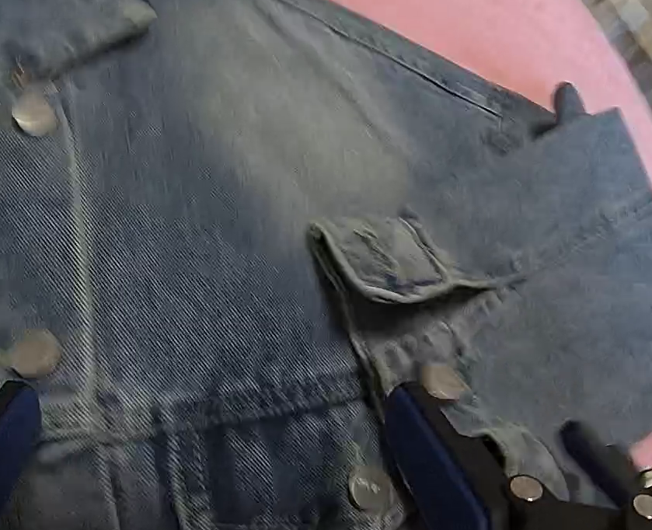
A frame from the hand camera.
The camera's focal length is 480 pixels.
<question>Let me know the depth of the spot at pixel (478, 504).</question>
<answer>7.9 cm</answer>
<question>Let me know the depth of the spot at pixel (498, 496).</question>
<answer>8.1 cm</answer>
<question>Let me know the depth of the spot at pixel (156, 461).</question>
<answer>11.6 cm</answer>
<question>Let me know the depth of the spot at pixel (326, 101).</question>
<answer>20.4 cm</answer>
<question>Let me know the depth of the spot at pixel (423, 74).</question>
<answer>25.2 cm</answer>
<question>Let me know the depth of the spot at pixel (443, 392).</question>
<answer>16.6 cm</answer>
